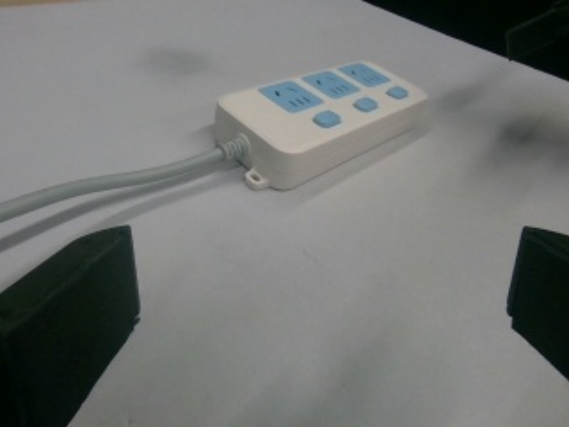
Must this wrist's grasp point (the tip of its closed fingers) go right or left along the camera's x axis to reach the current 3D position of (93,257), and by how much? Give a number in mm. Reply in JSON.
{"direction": "left", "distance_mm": 46}

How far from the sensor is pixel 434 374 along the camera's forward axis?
0.17 m

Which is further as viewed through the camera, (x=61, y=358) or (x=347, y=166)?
(x=347, y=166)

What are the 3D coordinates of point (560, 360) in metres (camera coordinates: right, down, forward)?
(0.051, 0.027, 0.070)

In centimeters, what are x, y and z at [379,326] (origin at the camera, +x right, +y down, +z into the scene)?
(4.4, 5.2, 17.8)

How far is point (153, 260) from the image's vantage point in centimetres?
18.2

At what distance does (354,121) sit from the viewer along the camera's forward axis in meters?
0.25

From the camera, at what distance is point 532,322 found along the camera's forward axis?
7.5 centimetres

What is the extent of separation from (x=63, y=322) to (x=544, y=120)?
451 mm

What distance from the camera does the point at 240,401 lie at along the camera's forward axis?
0.472 ft

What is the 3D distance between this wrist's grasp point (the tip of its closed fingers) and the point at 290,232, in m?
0.10

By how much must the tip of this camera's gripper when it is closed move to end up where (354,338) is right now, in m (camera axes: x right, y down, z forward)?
(0.021, 0.048, 0.057)

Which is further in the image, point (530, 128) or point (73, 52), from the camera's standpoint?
point (530, 128)

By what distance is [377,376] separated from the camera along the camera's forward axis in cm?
16.0

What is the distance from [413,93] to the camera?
0.992ft

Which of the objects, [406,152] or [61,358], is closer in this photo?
[61,358]

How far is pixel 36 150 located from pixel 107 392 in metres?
0.15

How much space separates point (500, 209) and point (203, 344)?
0.707 ft

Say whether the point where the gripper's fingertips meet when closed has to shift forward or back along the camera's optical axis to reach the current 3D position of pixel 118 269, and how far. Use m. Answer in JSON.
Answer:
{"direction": "back", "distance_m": 0.034}

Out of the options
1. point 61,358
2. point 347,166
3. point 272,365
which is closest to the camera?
point 61,358

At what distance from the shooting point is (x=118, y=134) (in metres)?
0.25

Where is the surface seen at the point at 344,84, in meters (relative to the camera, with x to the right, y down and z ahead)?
(0.044, -0.096, 0.286)

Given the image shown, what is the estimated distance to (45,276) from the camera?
0.07 m

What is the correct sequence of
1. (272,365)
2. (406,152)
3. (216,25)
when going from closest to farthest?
(272,365) < (406,152) < (216,25)

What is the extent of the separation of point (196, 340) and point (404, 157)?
202 mm

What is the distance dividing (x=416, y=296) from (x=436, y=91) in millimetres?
265

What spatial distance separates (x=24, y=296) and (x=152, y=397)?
95 mm
